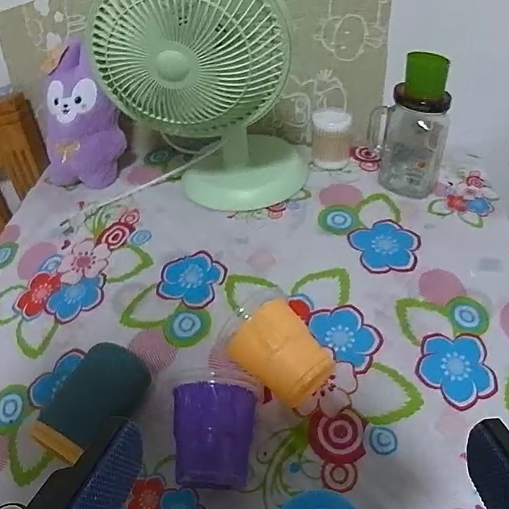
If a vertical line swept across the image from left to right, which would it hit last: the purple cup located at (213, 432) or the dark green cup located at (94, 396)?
the purple cup
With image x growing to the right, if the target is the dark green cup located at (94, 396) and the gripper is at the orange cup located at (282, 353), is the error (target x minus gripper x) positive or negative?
negative
